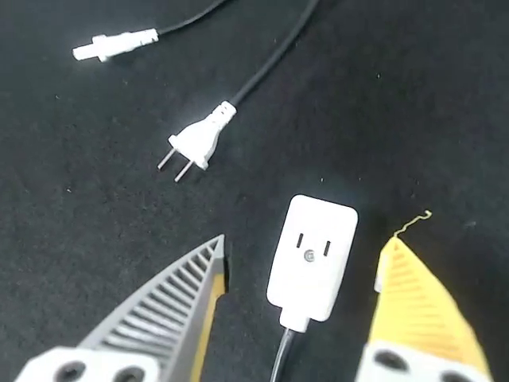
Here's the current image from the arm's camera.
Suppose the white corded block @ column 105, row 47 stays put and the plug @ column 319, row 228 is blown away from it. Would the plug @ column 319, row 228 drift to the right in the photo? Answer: yes
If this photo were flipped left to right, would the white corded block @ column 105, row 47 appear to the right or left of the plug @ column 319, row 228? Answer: right
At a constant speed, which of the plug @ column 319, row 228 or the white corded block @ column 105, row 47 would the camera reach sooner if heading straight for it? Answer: the plug
